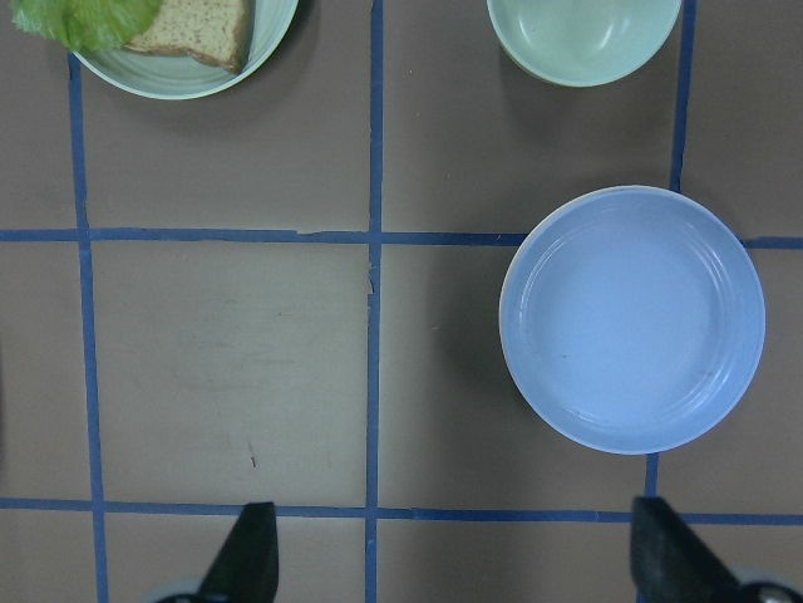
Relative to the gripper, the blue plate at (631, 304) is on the right.
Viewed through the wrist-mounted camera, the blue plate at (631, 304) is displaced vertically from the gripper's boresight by 2.0 cm up.
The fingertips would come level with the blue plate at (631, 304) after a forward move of 32.4 cm.
